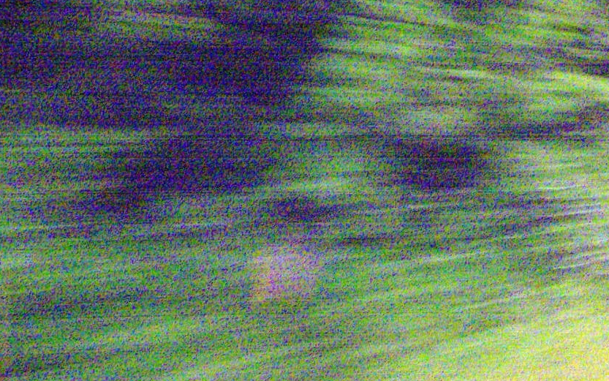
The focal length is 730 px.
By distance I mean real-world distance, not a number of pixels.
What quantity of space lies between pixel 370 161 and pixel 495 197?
4.27 ft

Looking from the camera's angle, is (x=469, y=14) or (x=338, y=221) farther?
(x=469, y=14)

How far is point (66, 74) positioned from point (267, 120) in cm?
160

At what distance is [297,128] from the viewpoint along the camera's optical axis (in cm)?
506

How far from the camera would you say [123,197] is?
5799mm

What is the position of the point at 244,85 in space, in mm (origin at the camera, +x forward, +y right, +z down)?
(5613, -437, -773)

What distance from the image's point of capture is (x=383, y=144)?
491cm

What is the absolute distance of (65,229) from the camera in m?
4.04

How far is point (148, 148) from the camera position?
17.5 feet

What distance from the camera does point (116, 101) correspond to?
5196mm

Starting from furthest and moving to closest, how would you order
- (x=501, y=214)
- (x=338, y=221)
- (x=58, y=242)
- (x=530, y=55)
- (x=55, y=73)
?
(x=530, y=55), (x=501, y=214), (x=338, y=221), (x=55, y=73), (x=58, y=242)

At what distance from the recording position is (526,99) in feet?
17.8

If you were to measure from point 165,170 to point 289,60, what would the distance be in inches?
48.6

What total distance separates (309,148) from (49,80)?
169 cm

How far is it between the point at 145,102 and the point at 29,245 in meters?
1.62

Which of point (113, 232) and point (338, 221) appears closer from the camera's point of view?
point (113, 232)

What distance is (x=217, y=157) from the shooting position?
15.4 ft

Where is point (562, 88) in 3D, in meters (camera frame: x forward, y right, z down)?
(5.73, 2.13, -0.80)

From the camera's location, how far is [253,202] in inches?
200

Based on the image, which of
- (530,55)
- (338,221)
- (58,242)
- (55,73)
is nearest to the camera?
(58,242)

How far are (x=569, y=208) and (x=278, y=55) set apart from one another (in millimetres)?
2365

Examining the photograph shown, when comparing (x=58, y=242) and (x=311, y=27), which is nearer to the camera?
(x=58, y=242)

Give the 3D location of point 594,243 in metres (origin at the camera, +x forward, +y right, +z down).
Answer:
(6.24, 2.59, 0.46)
